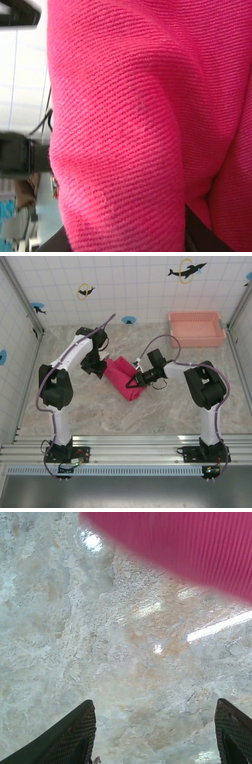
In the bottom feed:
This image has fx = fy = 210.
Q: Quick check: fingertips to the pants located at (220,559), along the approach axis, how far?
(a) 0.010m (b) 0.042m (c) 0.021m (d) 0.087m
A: d
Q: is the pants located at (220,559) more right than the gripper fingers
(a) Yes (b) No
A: a
